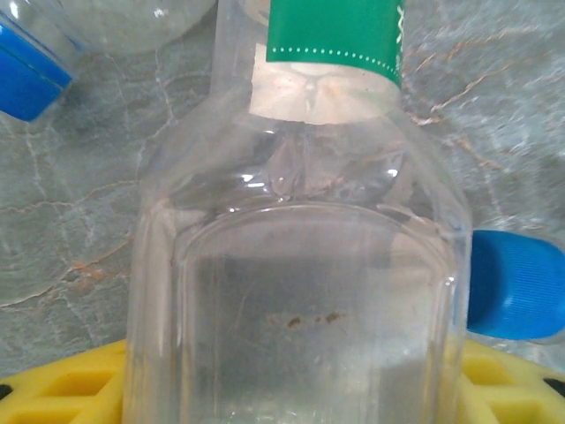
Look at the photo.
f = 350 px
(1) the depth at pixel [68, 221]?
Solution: 11.1cm
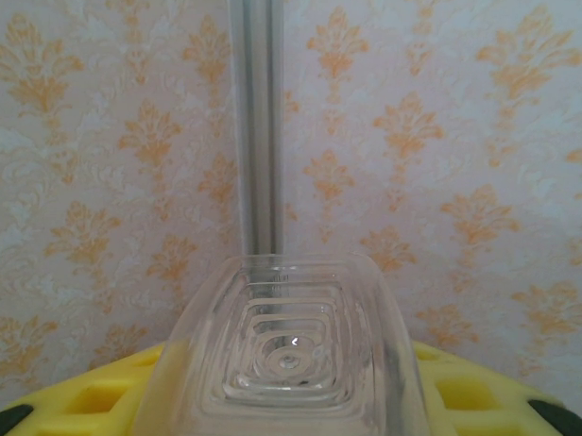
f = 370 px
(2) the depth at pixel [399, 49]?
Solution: 29.3cm
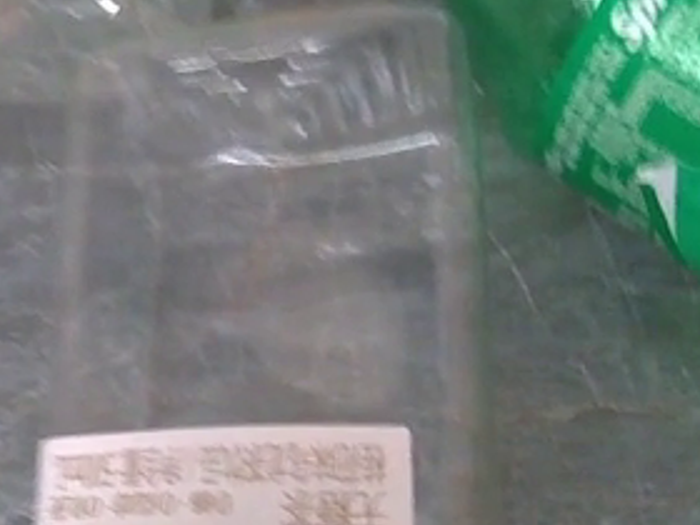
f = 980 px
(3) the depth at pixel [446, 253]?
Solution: 19.6cm
